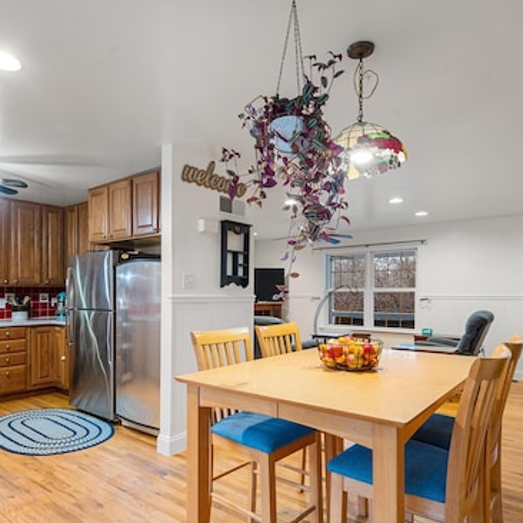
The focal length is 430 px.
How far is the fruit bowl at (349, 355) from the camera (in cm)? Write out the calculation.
Edges: (318, 351), (381, 351)
Actual span ≈ 28.2 cm
Apparent span = 381 - 318 = 63 px
Depth = focal length * actual span / apparent span = 430 * 28.2 / 63 = 192.5 cm
